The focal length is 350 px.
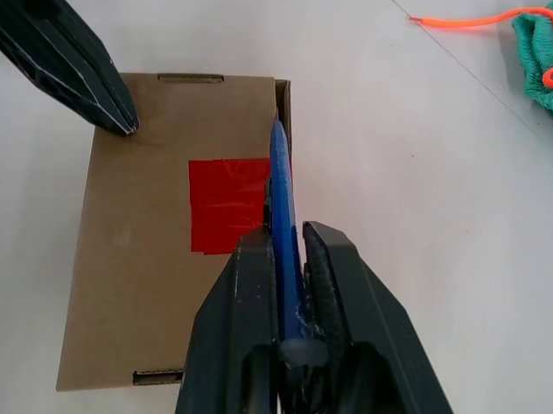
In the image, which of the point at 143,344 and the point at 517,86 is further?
the point at 517,86

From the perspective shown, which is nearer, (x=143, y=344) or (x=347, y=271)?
(x=347, y=271)

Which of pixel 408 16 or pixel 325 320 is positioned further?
pixel 408 16

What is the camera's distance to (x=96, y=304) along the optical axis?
0.120 meters

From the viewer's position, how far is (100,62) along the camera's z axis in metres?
0.134

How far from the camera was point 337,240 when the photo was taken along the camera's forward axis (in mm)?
77

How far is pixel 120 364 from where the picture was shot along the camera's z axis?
11.3 cm

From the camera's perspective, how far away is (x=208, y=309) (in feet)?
0.204

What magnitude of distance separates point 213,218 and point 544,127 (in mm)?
265

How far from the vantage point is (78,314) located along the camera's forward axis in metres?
0.118

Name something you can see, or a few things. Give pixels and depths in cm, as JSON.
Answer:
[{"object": "blue cutter", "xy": [279, 189], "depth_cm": 9.3}]

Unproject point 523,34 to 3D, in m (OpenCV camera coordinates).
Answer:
(0.197, -0.138, 0.274)

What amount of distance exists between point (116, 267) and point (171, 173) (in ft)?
0.142

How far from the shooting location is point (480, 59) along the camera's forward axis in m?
0.274

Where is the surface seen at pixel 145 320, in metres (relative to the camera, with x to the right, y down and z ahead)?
(-0.046, 0.040, 0.119)

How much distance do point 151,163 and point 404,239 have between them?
0.155m

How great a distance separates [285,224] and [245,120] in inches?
3.36

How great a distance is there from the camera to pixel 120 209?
13.6 cm
